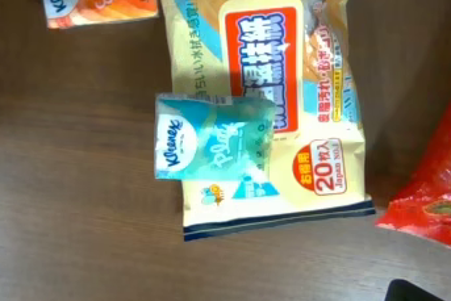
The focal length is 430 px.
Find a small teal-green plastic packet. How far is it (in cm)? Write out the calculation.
Location: (214, 129)
Edges: (155, 136), (272, 141)
Apparent size = √((272 - 155)² + (141 - 136)²) = 117 px
Physical size ≈ 7.3 cm
Distance = focal length × physical size / apparent size = 430 × 7.3 / 117 = 26.8 cm
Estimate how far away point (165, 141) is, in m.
0.26
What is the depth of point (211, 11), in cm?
26.3
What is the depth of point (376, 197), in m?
0.33
